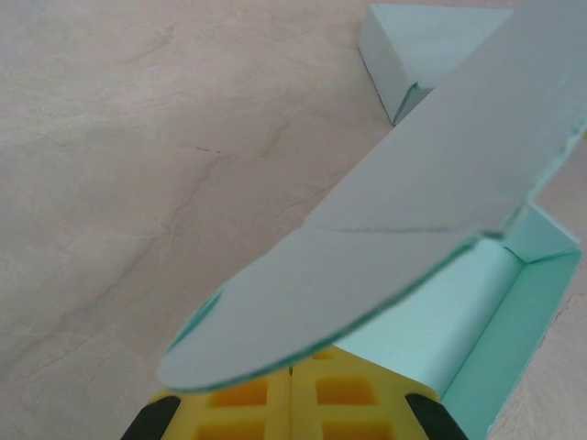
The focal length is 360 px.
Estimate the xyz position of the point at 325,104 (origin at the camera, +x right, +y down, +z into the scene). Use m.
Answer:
(0.030, -0.096, 0.295)

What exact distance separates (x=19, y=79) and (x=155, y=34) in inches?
4.31

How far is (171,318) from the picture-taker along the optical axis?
0.196 m

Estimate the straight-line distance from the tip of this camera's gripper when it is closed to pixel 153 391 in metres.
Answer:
0.120

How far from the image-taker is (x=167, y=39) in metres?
0.303

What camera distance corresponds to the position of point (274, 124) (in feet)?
0.905

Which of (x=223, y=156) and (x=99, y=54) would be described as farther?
(x=99, y=54)

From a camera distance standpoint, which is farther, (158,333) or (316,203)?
(316,203)

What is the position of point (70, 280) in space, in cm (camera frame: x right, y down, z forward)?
(-12.1, 3.3, 19.7)

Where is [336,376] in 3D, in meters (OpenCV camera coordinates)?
(0.009, 0.031, 0.071)

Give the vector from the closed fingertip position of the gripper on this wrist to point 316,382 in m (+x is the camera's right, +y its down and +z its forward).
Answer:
(0.005, -0.004, -0.024)

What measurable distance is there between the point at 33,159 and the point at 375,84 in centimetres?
26.6

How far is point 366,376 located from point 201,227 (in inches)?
6.76

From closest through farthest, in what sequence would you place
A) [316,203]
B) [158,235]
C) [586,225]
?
[158,235], [316,203], [586,225]

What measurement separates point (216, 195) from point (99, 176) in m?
0.076

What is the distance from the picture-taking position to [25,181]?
0.727ft

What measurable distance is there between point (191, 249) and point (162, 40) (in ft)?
0.643

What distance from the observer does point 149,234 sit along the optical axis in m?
0.217

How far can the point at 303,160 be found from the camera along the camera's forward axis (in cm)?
26.3

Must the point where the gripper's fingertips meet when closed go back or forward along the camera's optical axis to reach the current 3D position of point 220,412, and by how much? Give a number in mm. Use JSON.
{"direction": "back", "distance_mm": 34}

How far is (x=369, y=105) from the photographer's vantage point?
30.3 cm

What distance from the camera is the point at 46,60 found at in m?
0.272

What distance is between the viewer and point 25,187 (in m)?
0.220

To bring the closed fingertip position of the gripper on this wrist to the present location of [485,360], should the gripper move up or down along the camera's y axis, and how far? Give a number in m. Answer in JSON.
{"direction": "down", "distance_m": 0.042}

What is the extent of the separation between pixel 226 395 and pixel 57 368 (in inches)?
5.97

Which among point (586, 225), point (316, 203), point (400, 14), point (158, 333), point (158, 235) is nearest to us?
point (158, 333)
